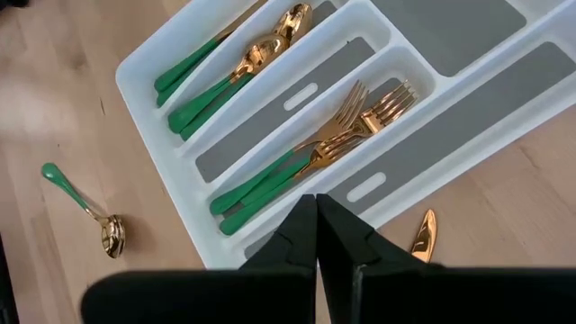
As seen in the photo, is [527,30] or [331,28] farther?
[331,28]

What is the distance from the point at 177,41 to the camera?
352mm

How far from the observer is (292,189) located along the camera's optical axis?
0.31 meters

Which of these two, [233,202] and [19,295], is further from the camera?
[19,295]

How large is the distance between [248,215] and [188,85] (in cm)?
16.8

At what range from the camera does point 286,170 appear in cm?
30.7

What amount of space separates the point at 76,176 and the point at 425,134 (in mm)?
443

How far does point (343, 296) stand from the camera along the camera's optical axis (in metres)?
0.07

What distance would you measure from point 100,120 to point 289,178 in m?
0.29

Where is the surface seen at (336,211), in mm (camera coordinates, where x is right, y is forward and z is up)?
(15, 90, -15)

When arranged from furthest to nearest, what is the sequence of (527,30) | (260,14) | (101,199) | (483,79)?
1. (101,199)
2. (260,14)
3. (483,79)
4. (527,30)

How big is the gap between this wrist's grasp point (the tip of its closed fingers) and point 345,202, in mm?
190

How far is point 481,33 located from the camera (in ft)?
0.92

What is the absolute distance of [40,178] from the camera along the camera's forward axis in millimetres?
419

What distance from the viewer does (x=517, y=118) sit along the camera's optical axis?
26.1cm

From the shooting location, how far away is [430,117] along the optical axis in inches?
11.03

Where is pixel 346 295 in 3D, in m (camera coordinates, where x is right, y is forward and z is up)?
(0.014, 0.068, -0.031)

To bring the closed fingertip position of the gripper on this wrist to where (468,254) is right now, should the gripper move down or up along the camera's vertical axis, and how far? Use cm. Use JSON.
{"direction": "down", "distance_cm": 6.5}

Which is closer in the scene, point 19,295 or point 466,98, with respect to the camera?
point 466,98

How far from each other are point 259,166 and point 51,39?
1.395 feet

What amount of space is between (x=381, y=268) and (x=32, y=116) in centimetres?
57.1

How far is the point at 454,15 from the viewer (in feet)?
0.95

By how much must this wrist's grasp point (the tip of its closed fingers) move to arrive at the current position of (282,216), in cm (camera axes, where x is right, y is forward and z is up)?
(-1.6, 18.9, -3.8)

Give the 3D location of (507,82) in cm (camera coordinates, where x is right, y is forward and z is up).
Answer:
(20.2, 26.7, 7.2)

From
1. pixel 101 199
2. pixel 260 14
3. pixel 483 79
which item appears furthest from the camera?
pixel 101 199

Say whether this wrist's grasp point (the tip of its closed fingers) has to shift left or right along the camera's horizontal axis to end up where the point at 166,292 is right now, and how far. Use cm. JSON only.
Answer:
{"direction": "left", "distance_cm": 2.5}

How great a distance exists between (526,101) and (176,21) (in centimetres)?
36.7
